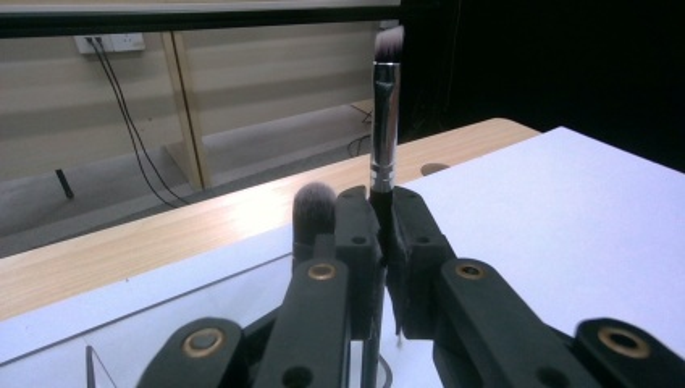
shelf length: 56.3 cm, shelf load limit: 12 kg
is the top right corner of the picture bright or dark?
it's very dark, almost completely black.
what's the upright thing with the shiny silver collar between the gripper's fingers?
it's a makeup brush with an angled bristle tip.
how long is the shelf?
the shelf is 56.3 cm long.
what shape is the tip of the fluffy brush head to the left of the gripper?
it's rounded, like a dome.
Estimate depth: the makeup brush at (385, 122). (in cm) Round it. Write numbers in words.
nine centimetres
